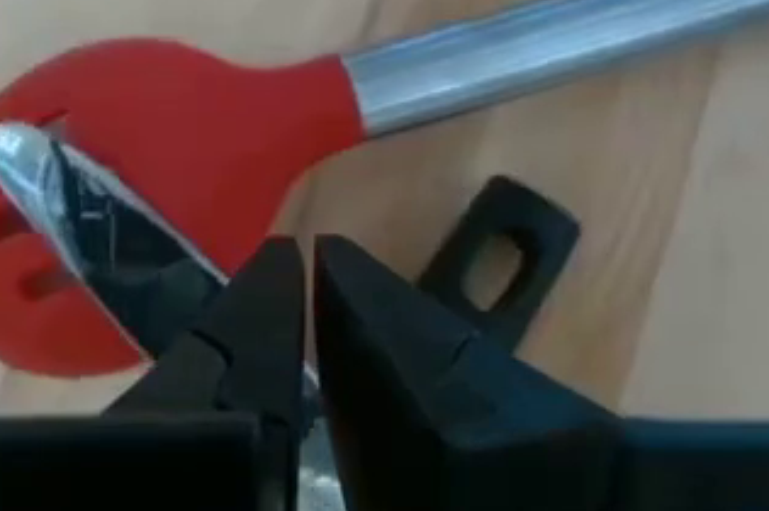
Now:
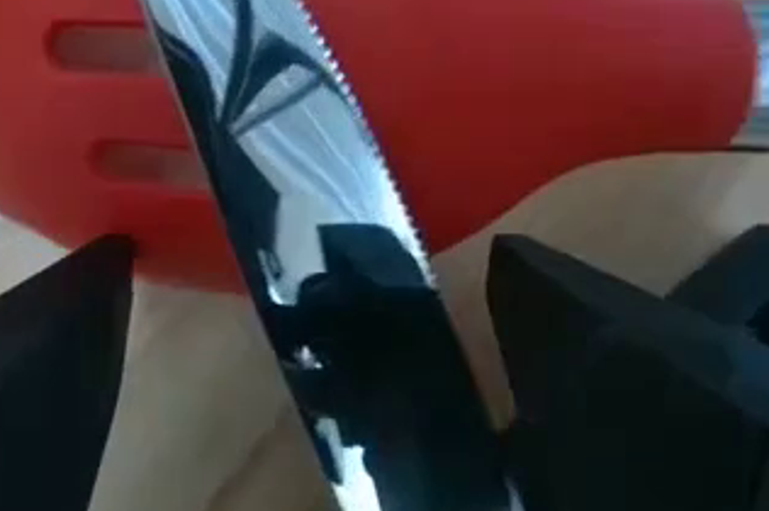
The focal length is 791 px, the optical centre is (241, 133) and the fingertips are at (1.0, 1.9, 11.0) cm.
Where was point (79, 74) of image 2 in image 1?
[0, 242]
